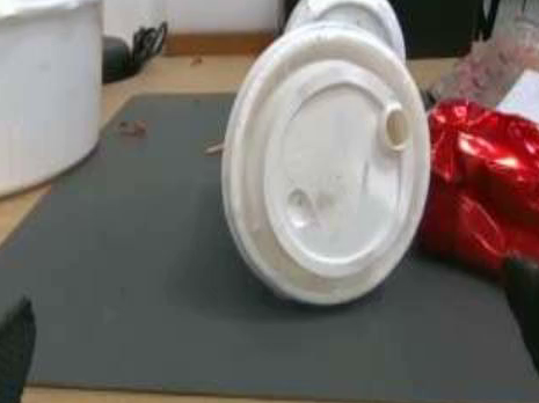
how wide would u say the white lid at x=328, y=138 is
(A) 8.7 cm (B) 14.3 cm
(A)
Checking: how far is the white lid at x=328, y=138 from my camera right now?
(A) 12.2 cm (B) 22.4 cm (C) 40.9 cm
(B)
